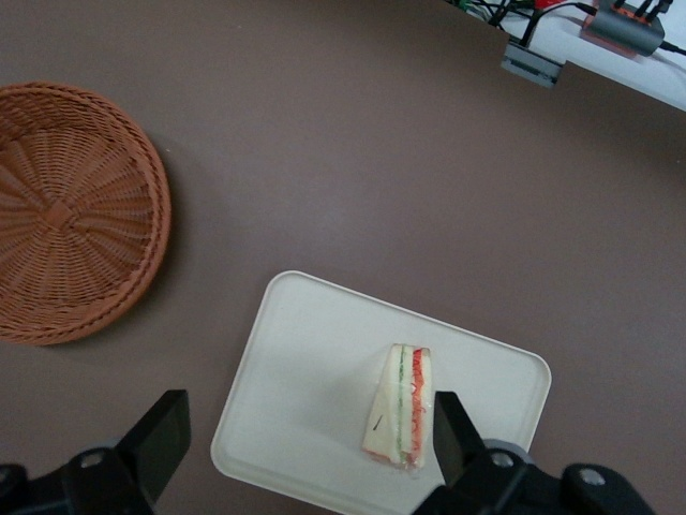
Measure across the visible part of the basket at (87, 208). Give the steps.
Physical size ≈ 27.2 cm
Edges: (85, 91), (85, 335)
Apparent size = 335 - 91 = 244 px
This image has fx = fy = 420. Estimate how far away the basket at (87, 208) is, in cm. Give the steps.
Depth = focal length × physical size / apparent size = 420 × 27.2 / 244 = 46.8 cm
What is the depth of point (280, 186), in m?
0.525
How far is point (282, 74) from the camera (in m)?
0.529
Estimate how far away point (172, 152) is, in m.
0.520
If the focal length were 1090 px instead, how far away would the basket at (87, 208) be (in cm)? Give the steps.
Depth = focal length × physical size / apparent size = 1090 × 27.2 / 244 = 121.5 cm
